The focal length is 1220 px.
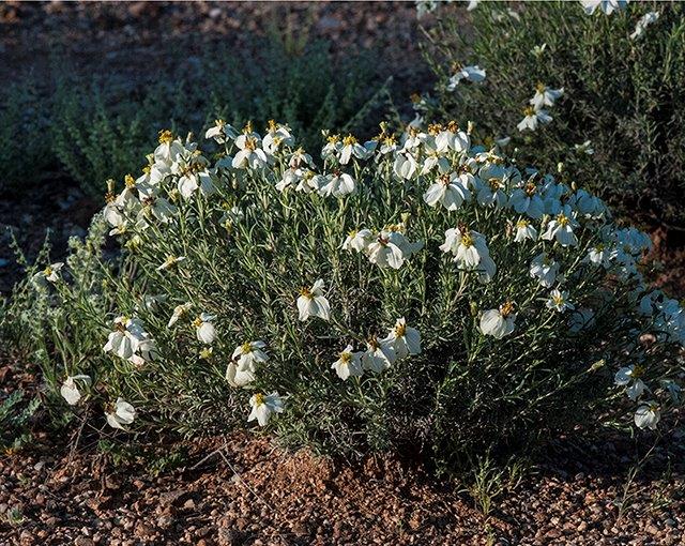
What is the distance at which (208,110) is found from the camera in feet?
22.0

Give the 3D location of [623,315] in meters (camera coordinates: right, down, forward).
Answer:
(0.94, 0.14, 4.08)

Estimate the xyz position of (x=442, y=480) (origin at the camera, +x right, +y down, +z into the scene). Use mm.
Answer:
(337, 698, 4105)

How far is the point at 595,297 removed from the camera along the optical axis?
4.07 metres

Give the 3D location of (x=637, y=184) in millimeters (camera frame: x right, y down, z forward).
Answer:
(1309, -392, 5410)

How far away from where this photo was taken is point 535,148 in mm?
5648

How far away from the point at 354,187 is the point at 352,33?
4884mm

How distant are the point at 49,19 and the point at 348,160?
5330 mm

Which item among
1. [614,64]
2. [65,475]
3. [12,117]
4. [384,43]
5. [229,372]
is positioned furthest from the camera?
[384,43]

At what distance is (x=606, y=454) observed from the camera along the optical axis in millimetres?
4414

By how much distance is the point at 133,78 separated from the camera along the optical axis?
7.64 metres

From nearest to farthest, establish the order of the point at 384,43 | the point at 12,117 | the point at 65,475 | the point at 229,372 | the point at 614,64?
the point at 229,372 < the point at 65,475 < the point at 614,64 < the point at 12,117 < the point at 384,43

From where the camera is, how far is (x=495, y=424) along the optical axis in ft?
12.7

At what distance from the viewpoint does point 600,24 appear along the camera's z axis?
213 inches

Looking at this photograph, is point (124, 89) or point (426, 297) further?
point (124, 89)

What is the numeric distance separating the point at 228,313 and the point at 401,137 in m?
2.38

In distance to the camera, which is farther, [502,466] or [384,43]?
[384,43]

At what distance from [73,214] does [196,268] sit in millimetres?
2421

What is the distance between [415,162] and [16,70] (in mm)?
4724

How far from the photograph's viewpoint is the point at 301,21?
850cm

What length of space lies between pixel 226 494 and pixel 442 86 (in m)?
2.47

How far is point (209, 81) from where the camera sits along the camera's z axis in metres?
7.33

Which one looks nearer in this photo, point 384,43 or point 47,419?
point 47,419
